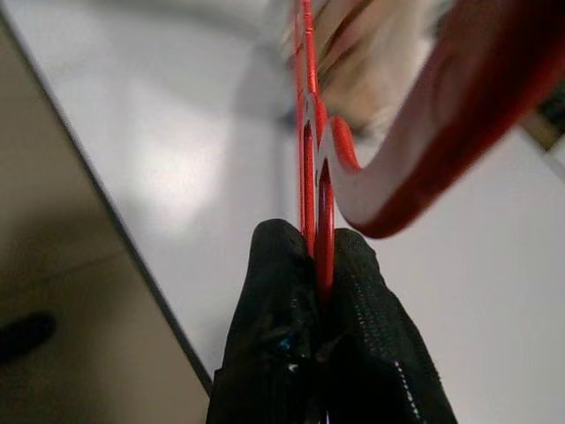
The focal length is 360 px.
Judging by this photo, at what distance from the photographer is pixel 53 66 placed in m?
0.245

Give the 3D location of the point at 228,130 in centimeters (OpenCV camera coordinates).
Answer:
(-4.2, -6.2, 28.1)

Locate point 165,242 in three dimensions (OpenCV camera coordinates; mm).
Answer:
(-69, 20, 210)

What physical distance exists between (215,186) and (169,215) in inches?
1.60

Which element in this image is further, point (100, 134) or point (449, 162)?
point (100, 134)

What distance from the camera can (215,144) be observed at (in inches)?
10.54

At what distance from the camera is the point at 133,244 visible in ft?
0.667

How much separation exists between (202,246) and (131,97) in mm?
125

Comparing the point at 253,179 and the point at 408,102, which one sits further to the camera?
the point at 253,179

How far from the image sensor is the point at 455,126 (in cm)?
4.4

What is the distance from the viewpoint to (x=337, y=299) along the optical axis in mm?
66

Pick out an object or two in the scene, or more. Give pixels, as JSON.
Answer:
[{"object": "red hanger", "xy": [311, 167]}]

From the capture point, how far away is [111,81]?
25.8 centimetres

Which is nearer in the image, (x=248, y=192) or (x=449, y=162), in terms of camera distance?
(x=449, y=162)

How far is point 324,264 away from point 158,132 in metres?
0.214

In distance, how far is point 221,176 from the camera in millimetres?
254

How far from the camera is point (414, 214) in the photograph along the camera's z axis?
5.5 cm
